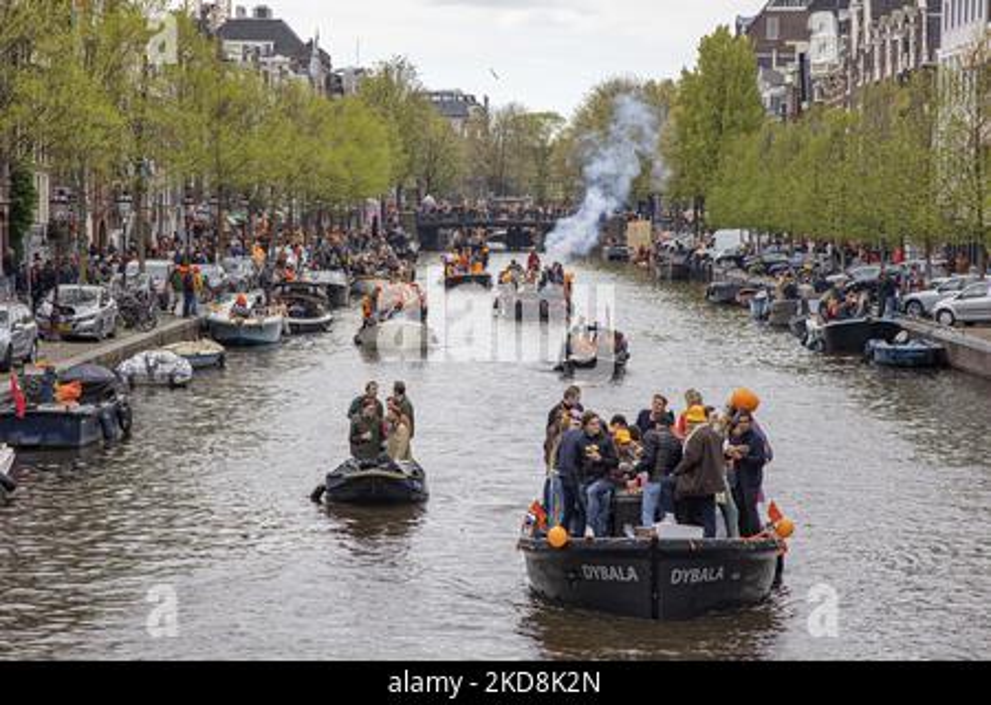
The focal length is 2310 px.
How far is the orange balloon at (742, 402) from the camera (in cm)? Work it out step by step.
Endpoints: (728, 401), (760, 401)
True span ~ 38.7 cm
Span in pixels = 760 - 728 = 32 px
Distance from the camera = focal length * true span / span in pixels = 2310 * 38.7 / 32 = 2793.7 cm
